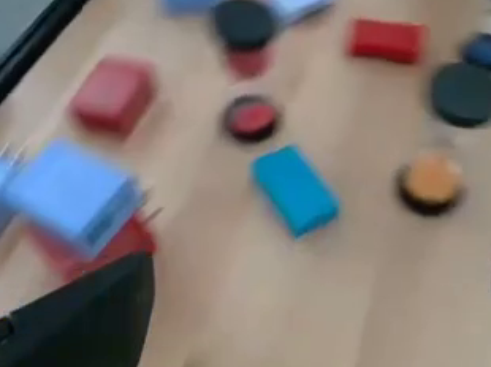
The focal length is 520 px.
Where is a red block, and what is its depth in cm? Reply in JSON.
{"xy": [388, 40], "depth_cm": 43.9}
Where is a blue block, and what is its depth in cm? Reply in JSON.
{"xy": [304, 201], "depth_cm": 34.6}
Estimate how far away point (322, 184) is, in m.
0.354
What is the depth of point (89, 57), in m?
0.458
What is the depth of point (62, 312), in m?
0.076
